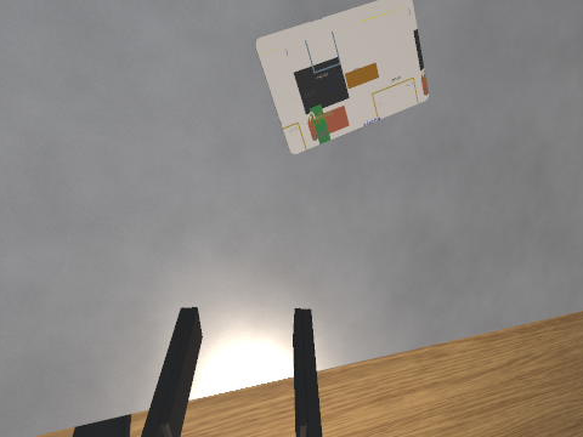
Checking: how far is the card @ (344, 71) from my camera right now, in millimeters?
approx. 172 mm
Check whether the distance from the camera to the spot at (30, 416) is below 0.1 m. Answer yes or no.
no
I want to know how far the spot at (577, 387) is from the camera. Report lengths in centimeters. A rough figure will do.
approx. 160 cm
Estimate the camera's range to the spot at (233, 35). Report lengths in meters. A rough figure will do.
approx. 0.15 m
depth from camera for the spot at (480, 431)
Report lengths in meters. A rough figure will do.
approx. 1.41 m
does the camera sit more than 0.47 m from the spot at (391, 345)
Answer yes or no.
no
